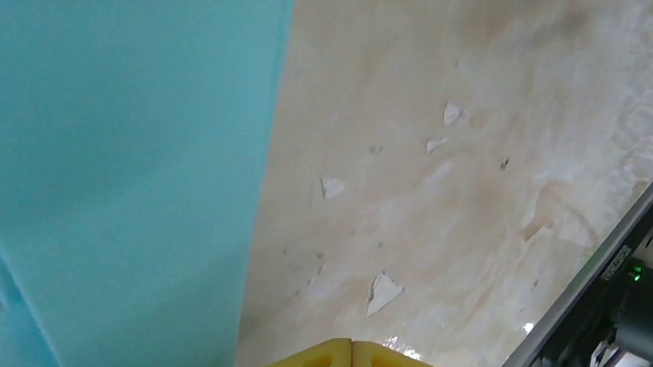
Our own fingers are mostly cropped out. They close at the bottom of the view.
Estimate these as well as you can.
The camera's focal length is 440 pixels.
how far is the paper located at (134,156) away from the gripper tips 6.0 cm
